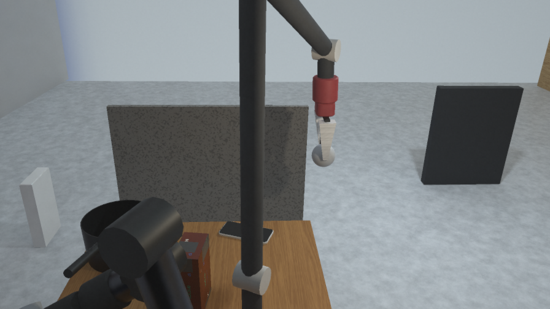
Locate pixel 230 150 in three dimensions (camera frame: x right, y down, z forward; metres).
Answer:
(-0.160, -0.014, 1.575)

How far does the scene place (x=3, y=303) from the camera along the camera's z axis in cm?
189.6

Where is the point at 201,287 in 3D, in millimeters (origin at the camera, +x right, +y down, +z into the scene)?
(-169, 303, 997)

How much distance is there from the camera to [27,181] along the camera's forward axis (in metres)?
2.15

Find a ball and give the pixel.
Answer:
(319, 156)

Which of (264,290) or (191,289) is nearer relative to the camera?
(264,290)

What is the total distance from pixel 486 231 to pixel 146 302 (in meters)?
2.36

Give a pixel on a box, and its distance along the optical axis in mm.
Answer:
(197,268), 966 mm

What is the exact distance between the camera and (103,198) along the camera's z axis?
2752 mm

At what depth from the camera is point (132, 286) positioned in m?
0.70

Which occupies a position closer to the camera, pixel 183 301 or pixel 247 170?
pixel 183 301

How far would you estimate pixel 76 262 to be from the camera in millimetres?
990

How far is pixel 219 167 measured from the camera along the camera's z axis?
5.244ft

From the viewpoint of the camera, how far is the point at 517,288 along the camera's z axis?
2048mm

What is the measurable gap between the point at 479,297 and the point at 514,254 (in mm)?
461

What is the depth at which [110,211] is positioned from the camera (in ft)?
4.24

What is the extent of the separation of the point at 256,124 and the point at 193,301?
19.54 inches

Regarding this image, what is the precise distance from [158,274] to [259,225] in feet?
0.95

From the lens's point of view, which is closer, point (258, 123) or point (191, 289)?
point (258, 123)
